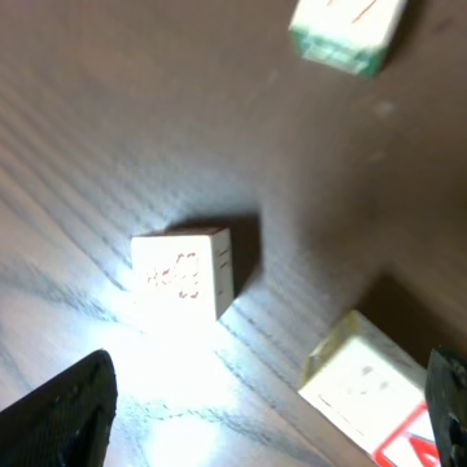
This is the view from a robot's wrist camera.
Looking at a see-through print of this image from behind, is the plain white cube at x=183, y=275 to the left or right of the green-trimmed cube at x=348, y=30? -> right
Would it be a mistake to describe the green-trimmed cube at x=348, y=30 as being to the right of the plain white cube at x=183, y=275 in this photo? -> no
